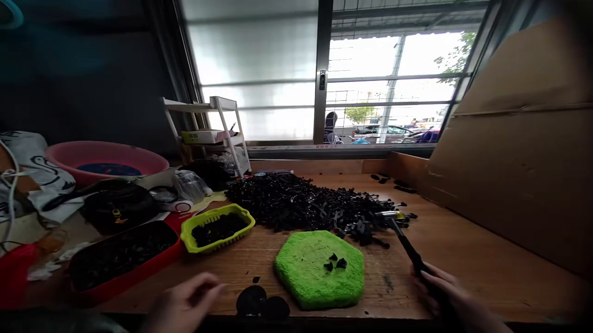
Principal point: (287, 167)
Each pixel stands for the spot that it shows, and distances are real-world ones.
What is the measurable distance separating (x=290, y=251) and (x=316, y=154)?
72.9 cm

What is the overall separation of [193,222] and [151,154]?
0.646m

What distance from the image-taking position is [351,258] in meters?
0.324

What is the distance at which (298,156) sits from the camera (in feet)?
3.149

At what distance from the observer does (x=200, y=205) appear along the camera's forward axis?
62.2 cm

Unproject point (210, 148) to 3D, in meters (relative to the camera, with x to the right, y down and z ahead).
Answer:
(-0.512, -0.167, 0.972)

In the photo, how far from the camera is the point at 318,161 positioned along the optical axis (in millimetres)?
970

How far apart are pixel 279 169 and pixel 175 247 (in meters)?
0.709

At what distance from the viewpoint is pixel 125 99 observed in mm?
811

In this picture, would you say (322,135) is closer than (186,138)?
No

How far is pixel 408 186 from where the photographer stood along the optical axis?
762 millimetres

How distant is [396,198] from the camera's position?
1.991 ft

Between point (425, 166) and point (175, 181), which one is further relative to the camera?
point (425, 166)

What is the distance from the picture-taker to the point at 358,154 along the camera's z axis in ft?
3.135

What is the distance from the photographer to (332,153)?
3.097 ft

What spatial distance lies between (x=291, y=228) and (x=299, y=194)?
16.6cm

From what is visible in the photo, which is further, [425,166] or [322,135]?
[322,135]

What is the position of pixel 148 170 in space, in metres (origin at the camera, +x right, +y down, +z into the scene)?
(-0.740, 0.024, 0.776)

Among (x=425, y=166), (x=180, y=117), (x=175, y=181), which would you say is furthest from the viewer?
(x=180, y=117)

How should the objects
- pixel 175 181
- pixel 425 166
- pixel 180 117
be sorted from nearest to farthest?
pixel 175 181 → pixel 425 166 → pixel 180 117

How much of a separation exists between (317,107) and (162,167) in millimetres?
969

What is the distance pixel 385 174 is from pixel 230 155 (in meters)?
0.979

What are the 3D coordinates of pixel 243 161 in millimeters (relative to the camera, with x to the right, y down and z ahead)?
(-259, -45, 854)
